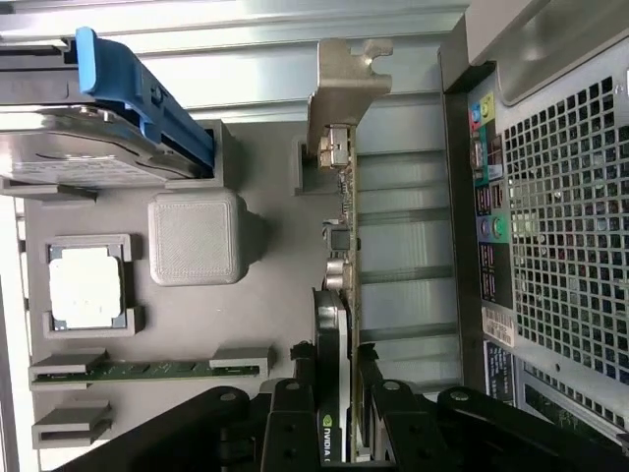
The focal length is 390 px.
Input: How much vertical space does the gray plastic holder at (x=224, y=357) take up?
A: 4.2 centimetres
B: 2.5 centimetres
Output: B
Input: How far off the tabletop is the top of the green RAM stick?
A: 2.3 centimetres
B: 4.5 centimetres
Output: A
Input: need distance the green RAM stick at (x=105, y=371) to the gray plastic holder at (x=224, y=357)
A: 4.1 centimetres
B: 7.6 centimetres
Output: B
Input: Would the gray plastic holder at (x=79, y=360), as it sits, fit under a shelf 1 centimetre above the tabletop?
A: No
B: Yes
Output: A
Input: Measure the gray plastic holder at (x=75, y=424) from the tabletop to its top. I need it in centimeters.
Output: 2.2 centimetres
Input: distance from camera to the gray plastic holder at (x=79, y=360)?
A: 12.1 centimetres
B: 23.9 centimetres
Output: B
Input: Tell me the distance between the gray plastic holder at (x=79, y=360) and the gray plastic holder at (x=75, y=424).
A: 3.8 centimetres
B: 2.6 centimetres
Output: A
